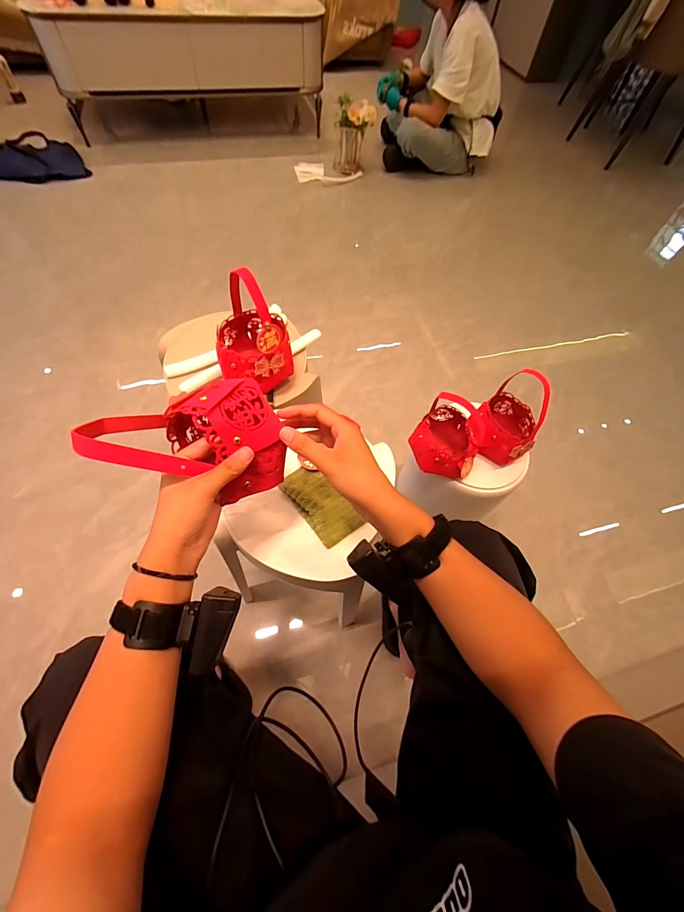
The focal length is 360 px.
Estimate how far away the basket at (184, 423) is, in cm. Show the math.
Edge pixels: (76, 453), (264, 394)
Actual size ≈ 19.8 cm
Size in pixels = √((264 - 76)² + (453 - 394)²) = 197 px
Distance from the camera = focal length × actual size / size in pixels = 360 × 19.8 / 197 = 36.2 cm
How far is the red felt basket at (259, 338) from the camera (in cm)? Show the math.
Edge pixels: (244, 267), (265, 394)
Actual size ≈ 19.6 cm
Size in pixels = √((265 - 244)² + (394 - 267)²) = 129 px
Distance from the camera = focal length × actual size / size in pixels = 360 × 19.6 / 129 = 54.7 cm
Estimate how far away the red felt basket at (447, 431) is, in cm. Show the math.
Edge pixels: (468, 400), (426, 473)
Actual size ≈ 16.0 cm
Size in pixels = √((468 - 426)² + (473 - 400)²) = 84 px
Distance from the camera = focal length × actual size / size in pixels = 360 × 16.0 / 84 = 68.6 cm
